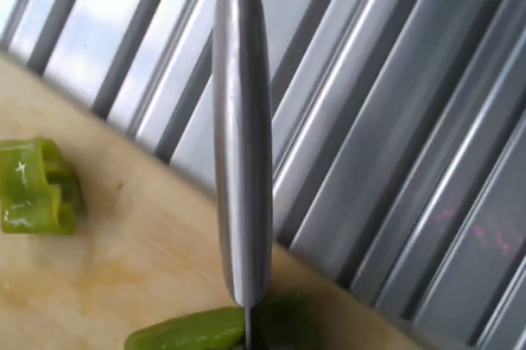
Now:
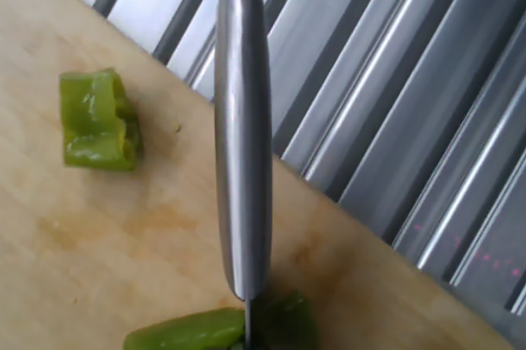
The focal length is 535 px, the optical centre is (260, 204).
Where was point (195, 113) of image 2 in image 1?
[136, 168]
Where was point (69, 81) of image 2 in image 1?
[0, 151]
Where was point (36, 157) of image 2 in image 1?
out of view
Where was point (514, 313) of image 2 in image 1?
[478, 348]
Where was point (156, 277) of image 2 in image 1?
[108, 332]
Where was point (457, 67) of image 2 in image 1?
[408, 99]
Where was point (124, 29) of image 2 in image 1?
[62, 82]
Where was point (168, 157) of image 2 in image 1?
[110, 214]
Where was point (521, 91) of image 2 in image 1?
[478, 121]
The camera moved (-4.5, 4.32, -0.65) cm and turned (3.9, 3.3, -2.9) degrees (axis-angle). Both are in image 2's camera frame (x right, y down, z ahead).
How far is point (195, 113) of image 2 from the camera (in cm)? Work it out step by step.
Same point in image 1: (136, 168)
Lens distortion: small
Without the rotation = (136, 168) rotated by (-3.9, -3.3, 2.9) degrees = (105, 197)
Shift in x = 105 - 195 = -90 px
Pixels from centre = 105 - 260 = -155 px
Depth = (focal length * move right - pixels from centre * move ahead) / shift = (535 * (-4.5) - (-155) * (-0.65)) / (-90) = (-2407.5 - 100.75) / (-90) = -2508.25 / (-90) = 27.9 cm
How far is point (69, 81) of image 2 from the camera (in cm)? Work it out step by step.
Same point in image 1: (0, 151)
Lens distortion: small
Without the rotation = (0, 151) rotated by (-3.9, -3.3, 2.9) degrees = (-35, 172)
Shift in x = -35 - 69 = -104 px
Pixels from centre = -35 - 260 = -295 px
Depth = (focal length * move right - pixels from centre * move ahead) / shift = (535 * (-4.5) - (-295) * (-0.65)) / (-104) = (-2407.5 - 191.75) / (-104) = -2599.25 / (-104) = 25.0 cm
